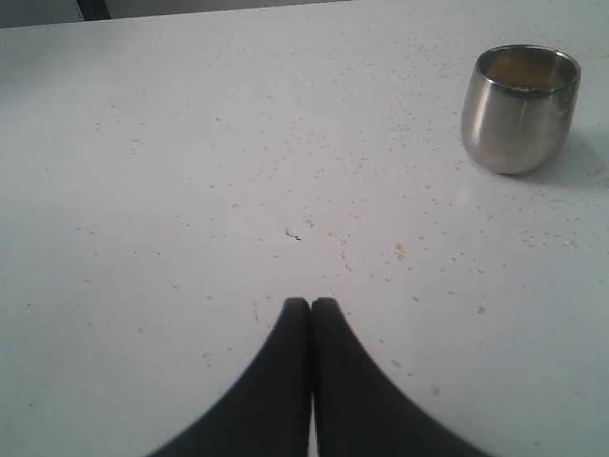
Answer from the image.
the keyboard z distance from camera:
No keyboard in view
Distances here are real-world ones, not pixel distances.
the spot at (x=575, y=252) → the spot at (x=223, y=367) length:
0.227 meters
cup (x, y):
(x=519, y=107)
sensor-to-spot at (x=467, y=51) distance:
0.505 meters
